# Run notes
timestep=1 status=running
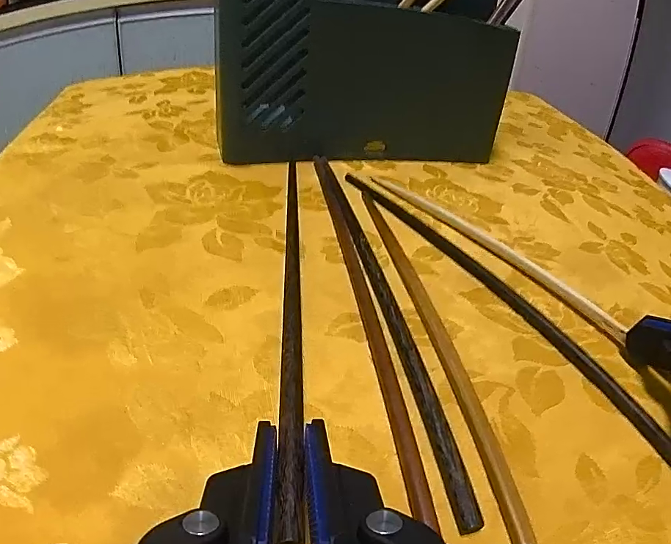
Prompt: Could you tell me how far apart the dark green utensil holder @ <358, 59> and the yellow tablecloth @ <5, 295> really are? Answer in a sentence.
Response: The vector from the dark green utensil holder @ <358, 59> to the yellow tablecloth @ <5, 295> has a length of 24.2 centimetres.

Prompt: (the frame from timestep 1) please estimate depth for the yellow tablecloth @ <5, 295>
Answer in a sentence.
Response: From where the picture was taken, the yellow tablecloth @ <5, 295> is about 17.4 centimetres away.

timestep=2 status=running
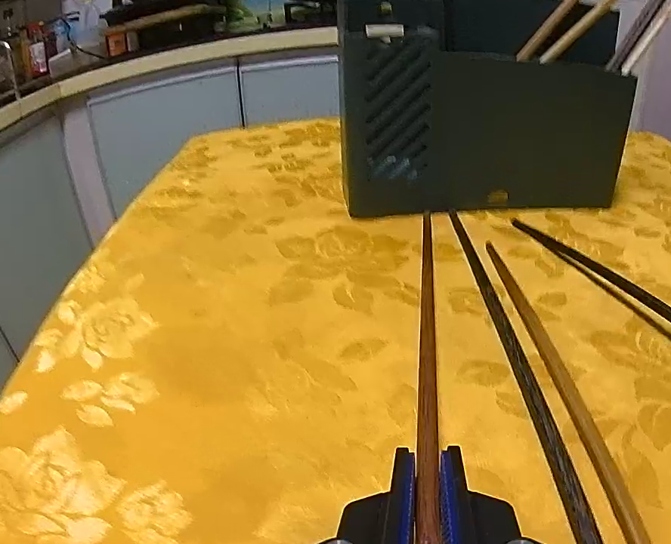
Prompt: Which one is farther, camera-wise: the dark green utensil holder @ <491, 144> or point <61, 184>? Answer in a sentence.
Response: From the camera's viewpoint, the farther of the dark green utensil holder @ <491, 144> and point <61, 184> is point <61, 184>.

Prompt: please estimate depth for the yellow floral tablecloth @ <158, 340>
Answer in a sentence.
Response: The yellow floral tablecloth @ <158, 340> lies at roughly 22.7 centimetres from the camera.

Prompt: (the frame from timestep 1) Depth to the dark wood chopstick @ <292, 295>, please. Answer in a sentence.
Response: The dark wood chopstick @ <292, 295> lies at roughly 19.4 centimetres from the camera.

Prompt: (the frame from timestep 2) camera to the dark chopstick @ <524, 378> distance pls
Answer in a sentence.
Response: The dark chopstick @ <524, 378> lies at roughly 17.8 centimetres from the camera.

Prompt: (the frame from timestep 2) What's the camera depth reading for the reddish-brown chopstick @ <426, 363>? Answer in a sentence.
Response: The reddish-brown chopstick @ <426, 363> lies at roughly 19.2 centimetres from the camera.

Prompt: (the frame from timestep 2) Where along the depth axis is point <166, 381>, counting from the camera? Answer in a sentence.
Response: The distance between the camera and point <166, 381> comes out to 20.1 centimetres.

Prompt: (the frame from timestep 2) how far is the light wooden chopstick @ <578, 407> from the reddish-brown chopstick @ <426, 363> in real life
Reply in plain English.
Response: Straight-line distance, the reddish-brown chopstick @ <426, 363> to the light wooden chopstick @ <578, 407>: 6.7 centimetres.

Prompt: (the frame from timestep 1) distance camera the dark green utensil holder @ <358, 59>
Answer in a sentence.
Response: The dark green utensil holder @ <358, 59> sits 26.5 centimetres from the camera.

